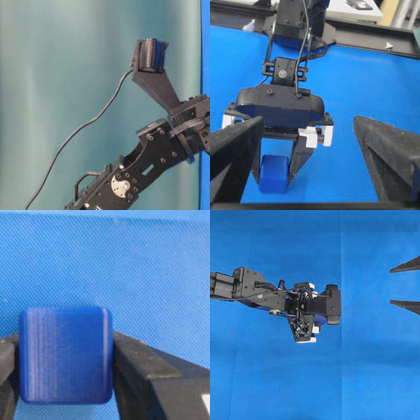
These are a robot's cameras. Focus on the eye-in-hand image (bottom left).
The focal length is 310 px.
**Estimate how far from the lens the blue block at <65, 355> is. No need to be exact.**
5 in

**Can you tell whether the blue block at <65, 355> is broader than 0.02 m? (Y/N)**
Y

